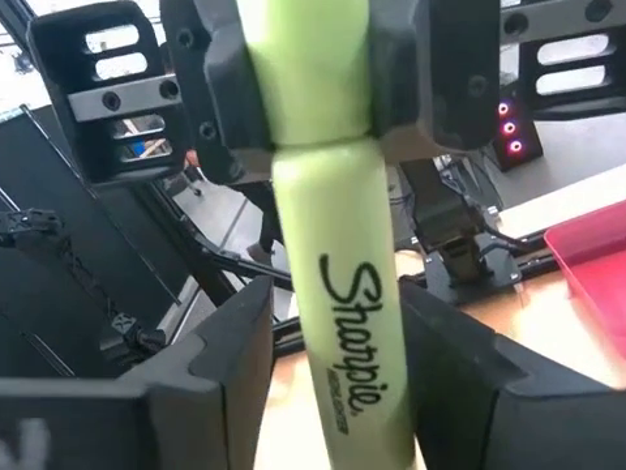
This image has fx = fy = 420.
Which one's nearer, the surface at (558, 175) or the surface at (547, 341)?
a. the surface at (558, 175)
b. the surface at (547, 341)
b

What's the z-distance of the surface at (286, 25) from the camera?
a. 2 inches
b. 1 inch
a

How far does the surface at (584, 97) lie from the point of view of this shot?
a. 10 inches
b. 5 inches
b

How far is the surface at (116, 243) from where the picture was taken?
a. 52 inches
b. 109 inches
b

